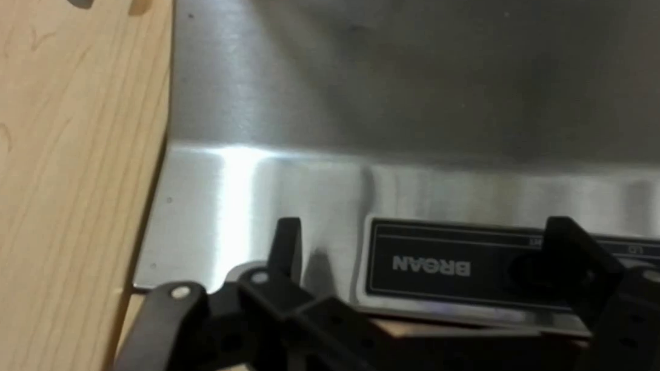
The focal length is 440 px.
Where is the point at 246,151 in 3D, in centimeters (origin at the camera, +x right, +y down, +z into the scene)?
(-3.7, -1.5, 19.8)

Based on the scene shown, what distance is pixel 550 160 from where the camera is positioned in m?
0.17

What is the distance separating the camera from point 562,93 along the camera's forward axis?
153 millimetres

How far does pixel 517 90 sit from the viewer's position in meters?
0.15

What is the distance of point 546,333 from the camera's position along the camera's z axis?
0.16 meters

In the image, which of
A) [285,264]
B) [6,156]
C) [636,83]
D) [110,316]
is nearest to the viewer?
[285,264]

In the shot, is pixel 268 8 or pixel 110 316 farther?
pixel 110 316

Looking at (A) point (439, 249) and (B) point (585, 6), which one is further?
(A) point (439, 249)

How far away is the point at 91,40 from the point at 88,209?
9.7cm

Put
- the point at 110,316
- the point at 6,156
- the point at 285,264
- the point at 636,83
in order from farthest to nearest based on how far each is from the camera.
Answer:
1. the point at 6,156
2. the point at 110,316
3. the point at 636,83
4. the point at 285,264

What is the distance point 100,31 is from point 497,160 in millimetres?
215

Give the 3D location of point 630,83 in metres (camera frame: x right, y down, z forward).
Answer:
(0.100, -0.034, 0.146)

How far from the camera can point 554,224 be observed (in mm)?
151

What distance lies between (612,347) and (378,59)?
11.1cm

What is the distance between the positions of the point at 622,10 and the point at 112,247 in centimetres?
20.8

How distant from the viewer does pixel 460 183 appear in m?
0.18

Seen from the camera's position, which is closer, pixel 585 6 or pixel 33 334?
pixel 585 6

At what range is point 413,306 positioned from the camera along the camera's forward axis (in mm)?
167

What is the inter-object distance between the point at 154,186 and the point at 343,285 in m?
0.10

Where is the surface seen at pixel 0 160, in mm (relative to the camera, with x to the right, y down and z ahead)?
(-160, -12, 221)

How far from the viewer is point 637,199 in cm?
16.9

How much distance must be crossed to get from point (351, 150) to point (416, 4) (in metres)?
0.07

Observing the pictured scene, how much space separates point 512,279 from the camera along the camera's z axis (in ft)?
0.54
